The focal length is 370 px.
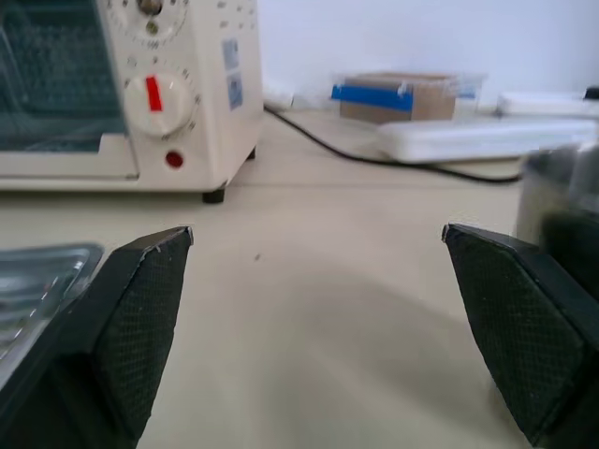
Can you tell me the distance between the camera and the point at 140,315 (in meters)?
0.068

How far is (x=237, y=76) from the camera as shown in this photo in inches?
11.81

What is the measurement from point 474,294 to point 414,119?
0.445m

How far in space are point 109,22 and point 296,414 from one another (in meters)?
0.248

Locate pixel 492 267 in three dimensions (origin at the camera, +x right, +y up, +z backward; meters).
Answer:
(0.042, -0.009, -0.078)

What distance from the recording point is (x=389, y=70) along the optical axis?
2.111 feet

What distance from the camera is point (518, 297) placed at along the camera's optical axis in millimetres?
69

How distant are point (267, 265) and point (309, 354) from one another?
7.7cm

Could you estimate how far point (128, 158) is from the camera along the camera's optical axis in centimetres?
26.0

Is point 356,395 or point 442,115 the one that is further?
point 442,115

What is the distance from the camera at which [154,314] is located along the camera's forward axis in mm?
73

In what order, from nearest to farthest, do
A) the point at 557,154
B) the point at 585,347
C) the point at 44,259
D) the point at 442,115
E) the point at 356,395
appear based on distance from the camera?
the point at 585,347 < the point at 557,154 < the point at 356,395 < the point at 44,259 < the point at 442,115

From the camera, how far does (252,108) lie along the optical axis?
34.7 cm

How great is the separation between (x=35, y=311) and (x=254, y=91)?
0.858 ft

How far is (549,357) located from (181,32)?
24.8cm

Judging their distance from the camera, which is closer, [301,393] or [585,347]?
[585,347]

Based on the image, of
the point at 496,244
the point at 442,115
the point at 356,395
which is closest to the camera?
the point at 496,244

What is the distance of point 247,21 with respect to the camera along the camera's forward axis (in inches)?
12.78

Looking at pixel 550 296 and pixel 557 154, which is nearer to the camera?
pixel 550 296

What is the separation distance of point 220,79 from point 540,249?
0.240 meters

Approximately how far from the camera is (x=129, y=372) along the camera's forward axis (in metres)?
0.063

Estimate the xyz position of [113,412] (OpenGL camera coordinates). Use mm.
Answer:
(-29, -31, -60)

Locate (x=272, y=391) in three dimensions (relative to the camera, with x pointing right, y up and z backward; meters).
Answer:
(-0.008, -0.060, -0.131)
